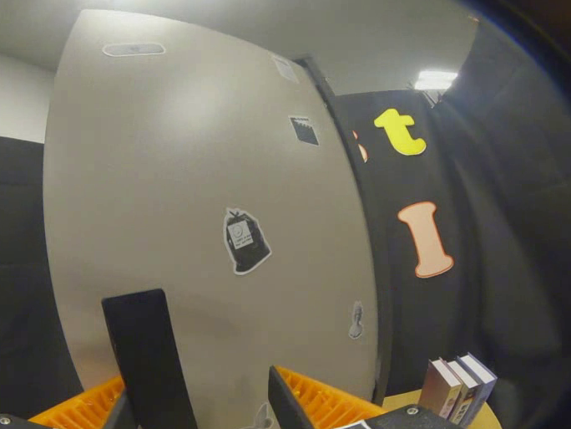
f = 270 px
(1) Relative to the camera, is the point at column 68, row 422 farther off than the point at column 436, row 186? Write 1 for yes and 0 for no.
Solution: 0
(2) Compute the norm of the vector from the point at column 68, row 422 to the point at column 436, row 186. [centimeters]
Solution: About 107.0 centimetres.
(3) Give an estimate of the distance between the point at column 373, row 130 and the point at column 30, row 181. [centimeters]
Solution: About 146.7 centimetres.
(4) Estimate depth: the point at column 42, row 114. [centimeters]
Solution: About 114.5 centimetres.
